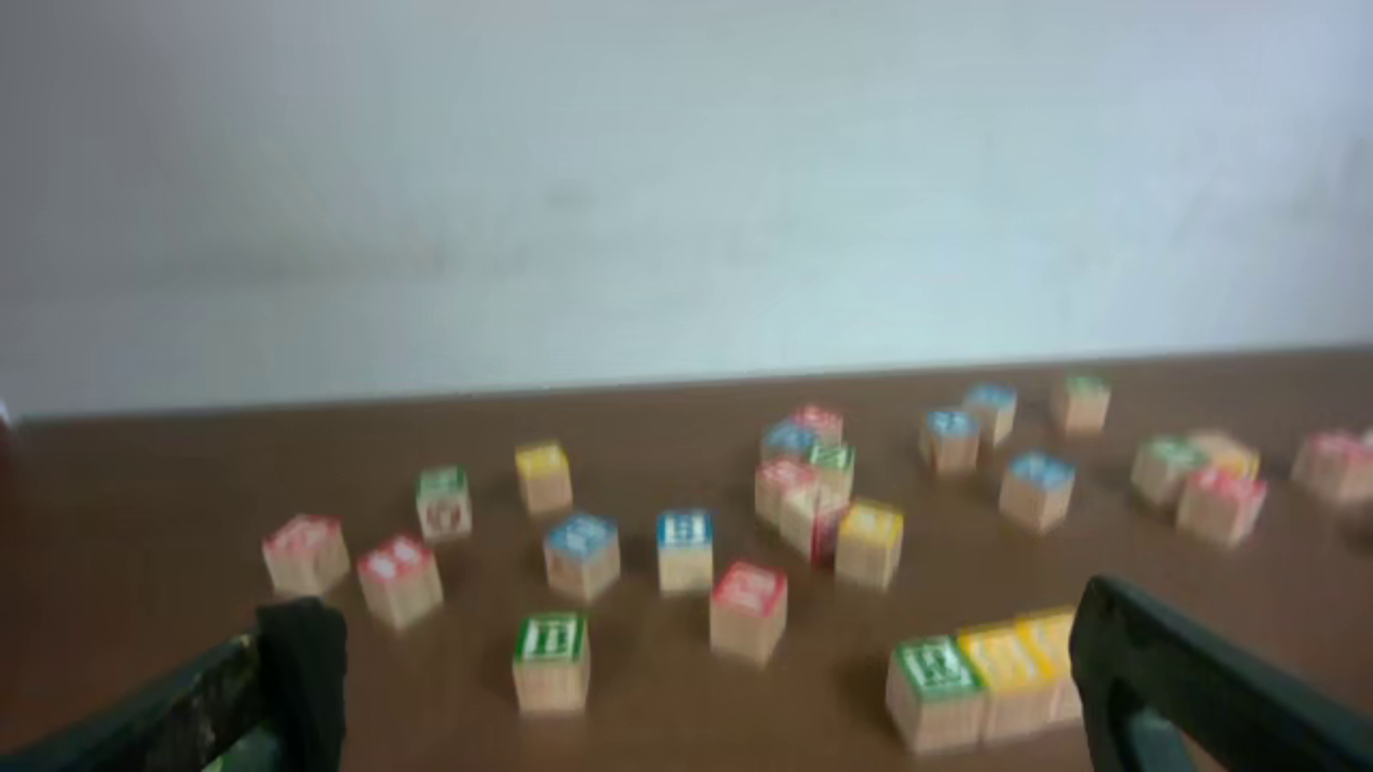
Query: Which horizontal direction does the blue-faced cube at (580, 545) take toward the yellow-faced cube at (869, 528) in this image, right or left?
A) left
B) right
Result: B
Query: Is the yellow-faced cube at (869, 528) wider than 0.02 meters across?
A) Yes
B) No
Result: A
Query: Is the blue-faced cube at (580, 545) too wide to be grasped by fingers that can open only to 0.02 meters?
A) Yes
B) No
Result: A
